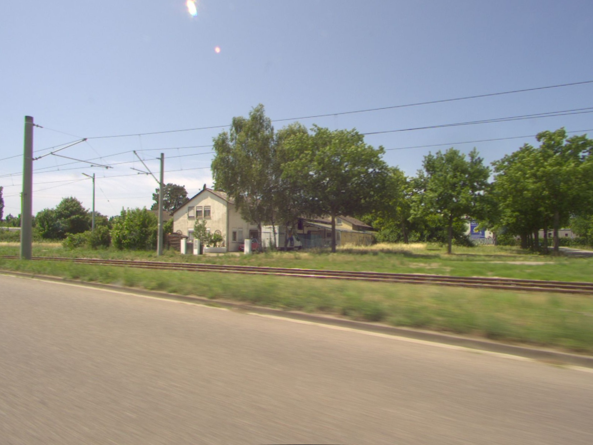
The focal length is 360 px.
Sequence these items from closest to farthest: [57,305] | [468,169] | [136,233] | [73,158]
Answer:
1. [57,305]
2. [73,158]
3. [468,169]
4. [136,233]

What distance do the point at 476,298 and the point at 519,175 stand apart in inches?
1243

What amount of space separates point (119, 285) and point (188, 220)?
119 ft

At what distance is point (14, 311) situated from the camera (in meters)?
6.83

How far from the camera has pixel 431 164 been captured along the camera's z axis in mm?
35471

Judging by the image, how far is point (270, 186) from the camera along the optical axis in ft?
101

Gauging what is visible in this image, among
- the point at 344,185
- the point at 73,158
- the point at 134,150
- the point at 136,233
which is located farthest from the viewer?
the point at 136,233

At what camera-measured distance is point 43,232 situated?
256 ft

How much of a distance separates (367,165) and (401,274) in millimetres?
16115

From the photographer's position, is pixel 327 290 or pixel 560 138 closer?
pixel 327 290

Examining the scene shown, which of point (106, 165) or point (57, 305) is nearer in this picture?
point (57, 305)

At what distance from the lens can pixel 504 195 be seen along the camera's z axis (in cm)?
3490

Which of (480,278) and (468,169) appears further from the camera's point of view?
(468,169)

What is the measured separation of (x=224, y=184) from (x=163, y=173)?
537 cm

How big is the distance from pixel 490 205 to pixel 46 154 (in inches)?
1311

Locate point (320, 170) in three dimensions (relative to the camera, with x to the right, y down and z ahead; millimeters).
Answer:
(1853, -3936, 28683)

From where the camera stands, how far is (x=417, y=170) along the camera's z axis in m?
37.2

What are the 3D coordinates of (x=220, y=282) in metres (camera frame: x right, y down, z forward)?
(-1.89, 1.43, 9.10)

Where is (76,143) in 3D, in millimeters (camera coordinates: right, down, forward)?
(-12425, -4281, 20792)

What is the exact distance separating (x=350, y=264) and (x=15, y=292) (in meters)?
15.2

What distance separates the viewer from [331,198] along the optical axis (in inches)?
1195

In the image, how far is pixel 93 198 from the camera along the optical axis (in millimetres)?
39449

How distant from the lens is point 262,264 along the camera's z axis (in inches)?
858
